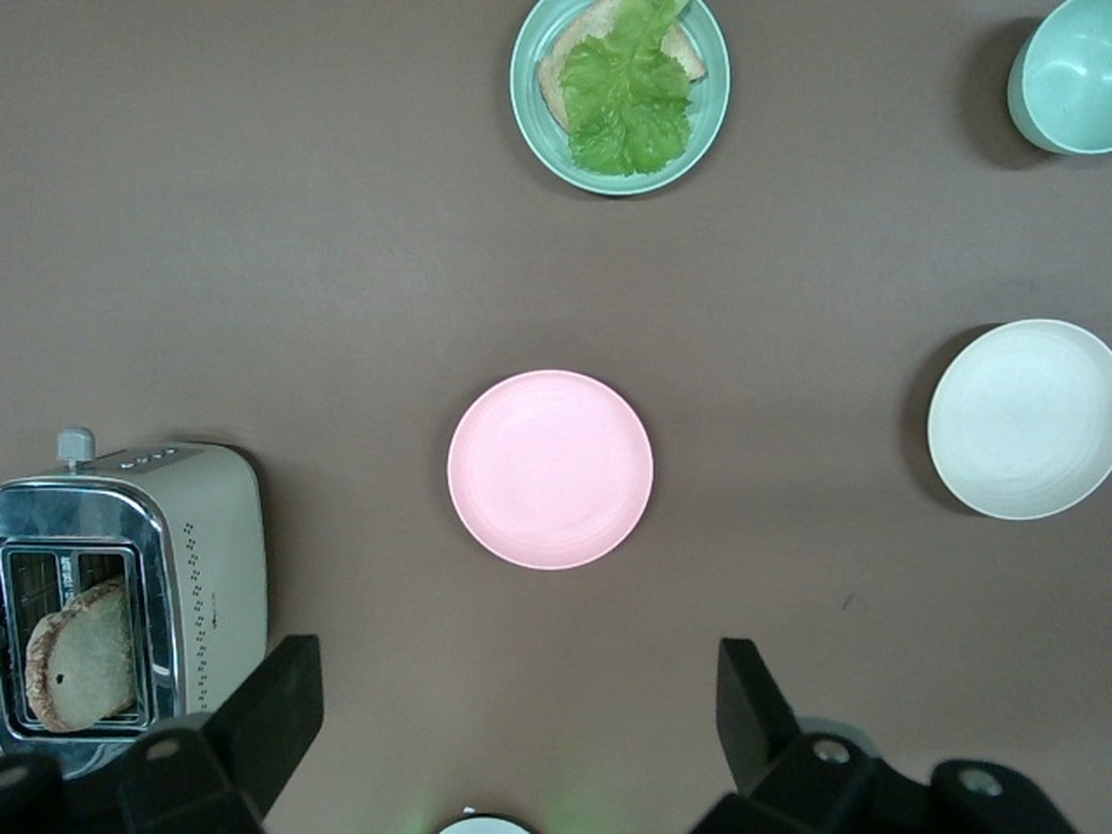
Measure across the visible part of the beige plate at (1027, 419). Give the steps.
Real size ≈ 19.5 cm
Edge pixels: (1019, 320), (1019, 520)
Size in the image = 520 - 320 = 200 px
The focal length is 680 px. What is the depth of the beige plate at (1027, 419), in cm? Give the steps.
Depth = focal length × real size / size in the image = 680 × 19.5 / 200 = 66.3 cm
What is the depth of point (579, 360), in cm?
65.7
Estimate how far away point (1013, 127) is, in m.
0.625
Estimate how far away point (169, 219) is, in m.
0.632
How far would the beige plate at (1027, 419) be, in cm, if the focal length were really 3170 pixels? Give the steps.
Depth = focal length × real size / size in the image = 3170 × 19.5 / 200 = 309.1 cm
